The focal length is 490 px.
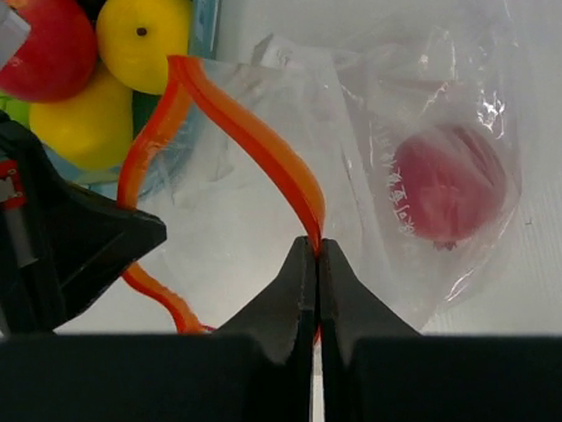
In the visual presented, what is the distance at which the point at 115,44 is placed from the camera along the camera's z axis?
34.9 centimetres

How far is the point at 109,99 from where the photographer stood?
37.8 centimetres

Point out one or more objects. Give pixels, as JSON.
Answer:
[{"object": "crinkly clear zip-top bag", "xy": [468, 68]}]

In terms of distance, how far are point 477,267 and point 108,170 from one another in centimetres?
29.8

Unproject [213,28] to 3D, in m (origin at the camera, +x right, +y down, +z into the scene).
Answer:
(-0.045, -0.122, 0.325)

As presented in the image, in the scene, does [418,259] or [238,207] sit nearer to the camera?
[418,259]

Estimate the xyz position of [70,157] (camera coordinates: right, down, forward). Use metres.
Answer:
(-0.156, -0.041, 0.377)

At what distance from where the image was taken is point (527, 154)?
13.74 inches

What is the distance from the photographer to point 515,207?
353 mm

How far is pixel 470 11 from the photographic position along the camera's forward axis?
1.154ft

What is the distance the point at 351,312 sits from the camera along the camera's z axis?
8.9 centimetres

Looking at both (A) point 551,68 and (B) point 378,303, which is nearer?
(B) point 378,303

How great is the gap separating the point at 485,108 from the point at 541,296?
147mm

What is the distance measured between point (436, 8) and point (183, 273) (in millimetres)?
296

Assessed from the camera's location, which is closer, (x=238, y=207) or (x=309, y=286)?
(x=309, y=286)

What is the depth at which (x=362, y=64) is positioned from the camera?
1.210 ft

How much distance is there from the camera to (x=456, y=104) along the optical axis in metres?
0.353

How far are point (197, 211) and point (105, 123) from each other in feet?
0.326
